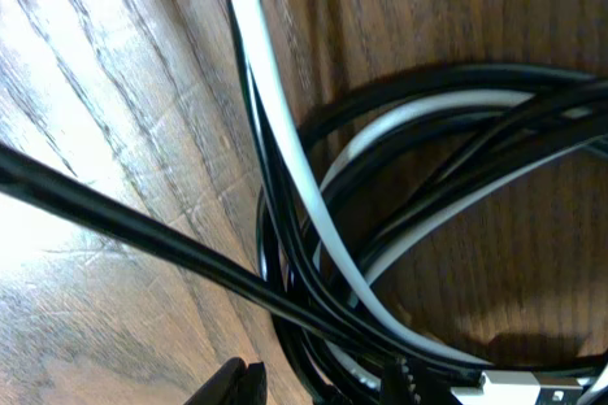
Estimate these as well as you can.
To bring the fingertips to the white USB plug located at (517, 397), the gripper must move 5.1 centimeters to the right, 1.4 centimeters down and 0.9 centimeters forward.
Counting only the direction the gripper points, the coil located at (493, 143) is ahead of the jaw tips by 0.7 centimeters.
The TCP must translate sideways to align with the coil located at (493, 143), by 3.2 centimeters to the right.
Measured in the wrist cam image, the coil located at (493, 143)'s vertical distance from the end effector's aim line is 5.3 centimeters up.
